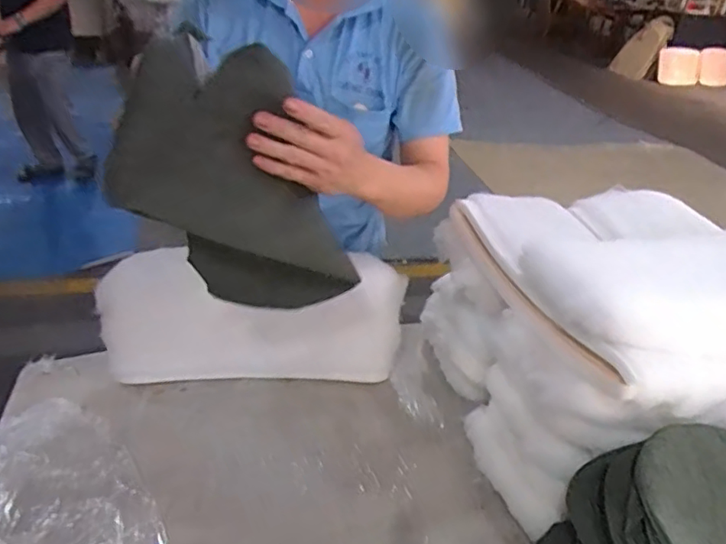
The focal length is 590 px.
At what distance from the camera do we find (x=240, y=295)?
76.6 cm

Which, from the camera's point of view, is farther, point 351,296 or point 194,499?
point 351,296

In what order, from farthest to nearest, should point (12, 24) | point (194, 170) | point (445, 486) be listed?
point (12, 24) → point (445, 486) → point (194, 170)

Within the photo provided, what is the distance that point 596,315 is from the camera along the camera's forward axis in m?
0.66

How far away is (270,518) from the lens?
0.80 metres

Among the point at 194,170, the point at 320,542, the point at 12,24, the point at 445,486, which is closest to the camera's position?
the point at 194,170

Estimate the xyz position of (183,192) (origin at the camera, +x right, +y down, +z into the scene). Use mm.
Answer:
(-184, -82, 607)

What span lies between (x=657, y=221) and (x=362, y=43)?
58.2 cm

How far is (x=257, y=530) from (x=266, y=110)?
0.53 m

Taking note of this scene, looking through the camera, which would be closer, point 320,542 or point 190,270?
point 320,542

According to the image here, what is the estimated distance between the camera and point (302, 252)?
73.5 cm

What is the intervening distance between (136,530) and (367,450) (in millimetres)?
340

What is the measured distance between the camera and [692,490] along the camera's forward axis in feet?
1.95

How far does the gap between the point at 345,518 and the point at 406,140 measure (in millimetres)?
584

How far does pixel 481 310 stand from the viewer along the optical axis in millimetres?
889

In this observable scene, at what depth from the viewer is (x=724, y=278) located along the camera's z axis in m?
0.73

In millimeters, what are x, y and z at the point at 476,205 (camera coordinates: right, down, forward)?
(180, -105, 943)

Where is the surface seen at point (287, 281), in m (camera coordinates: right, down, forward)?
(-0.096, 0.012, 0.758)

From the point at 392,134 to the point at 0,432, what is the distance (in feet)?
2.41

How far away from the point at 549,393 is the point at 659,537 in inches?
7.17

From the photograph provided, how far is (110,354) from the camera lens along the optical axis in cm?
96.5

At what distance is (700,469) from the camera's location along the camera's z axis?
0.61 m

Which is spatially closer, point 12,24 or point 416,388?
point 416,388
